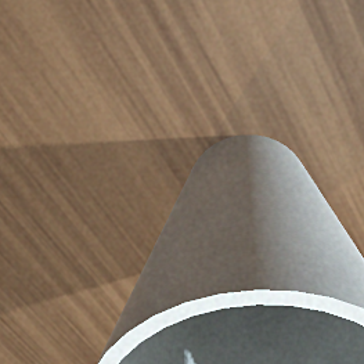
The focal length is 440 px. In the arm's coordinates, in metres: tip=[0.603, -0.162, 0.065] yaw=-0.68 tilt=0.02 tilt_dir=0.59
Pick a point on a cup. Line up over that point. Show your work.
Cup: pixel (259, 350)
Going straight down, the gripper lands at: (208, 173)
Gap right in the image ≈ 0.019 m
Gap up in the image ≈ -0.036 m
Image right, in the arm's axes = (cos(yaw), sin(yaw)) = (cos(-0.68), sin(-0.68)) = (0.778, -0.629)
Image up, in the arm's axes = (-sin(yaw), cos(yaw)) = (0.629, 0.778)
Move = gap right × image right + gap up × image up = 0.019 × (0.778, -0.629) + (-0.036) × (0.629, 0.778) = (-0.008, -0.040) m
Target = tip + move = (0.603, -0.162) + (-0.008, -0.040) = (0.595, -0.202) m
Length of the move = √((-0.008)² + (-0.040)²) = 0.041 m
Already lined up (within 0.02 m)? 0.041 ≥ 0.02, so no
